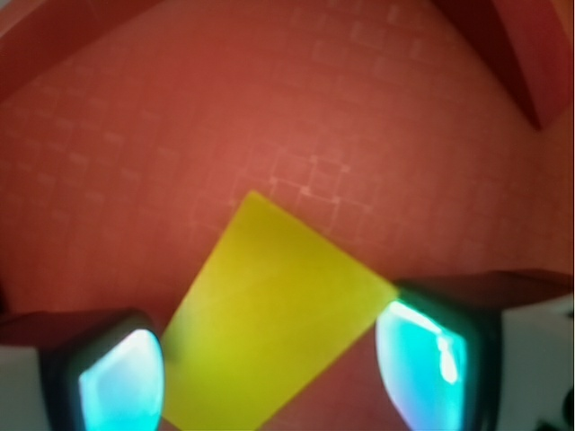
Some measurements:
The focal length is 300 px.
Taking 3 cm as the threshold, is the spot at pixel (32,176) beyond it from the camera? (Y/N) Y
Taking 14 cm as the threshold, is the spot at pixel (250,382) beyond it from the camera? (Y/N) N
Taking 20 cm as the threshold, is the spot at pixel (37,92) beyond it from the camera? (Y/N) N
Taking 20 cm as the threshold, is the spot at pixel (108,304) beyond it from the camera? (Y/N) N
Taking 20 cm as the threshold, is the spot at pixel (183,235) beyond it from the camera? (Y/N) N
Taking 5.1 cm as the threshold, is the spot at pixel (435,235) beyond it from the camera? (Y/N) Y
From where this photo was taken, how far away is the spot at pixel (145,222)? 7.7 cm
Can you measure the spot at pixel (32,176) to the spot at pixel (145,222)? 3.7 cm
